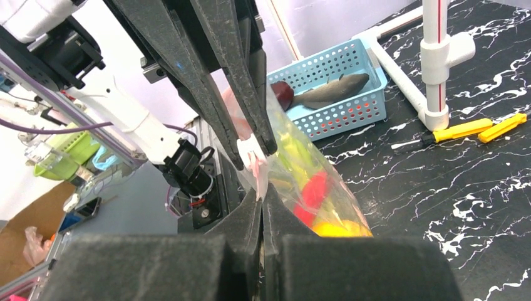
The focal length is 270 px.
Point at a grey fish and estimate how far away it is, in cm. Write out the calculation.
Position in the image: (344, 88)
Edge pixels: (290, 106), (368, 77)
Span in the image = sqrt((368 - 290)^2 + (106 - 77)^2) = 83 px
True span ≈ 19.3 cm
Distance = focal length * true span / span in the image = 270 * 19.3 / 83 = 62.8 cm
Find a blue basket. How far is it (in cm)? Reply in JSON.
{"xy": [349, 59], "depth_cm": 64.5}
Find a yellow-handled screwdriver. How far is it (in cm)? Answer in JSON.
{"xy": [459, 131], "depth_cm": 42.8}
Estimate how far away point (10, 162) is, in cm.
134.9
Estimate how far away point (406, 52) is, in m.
0.631
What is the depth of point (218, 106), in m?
0.115
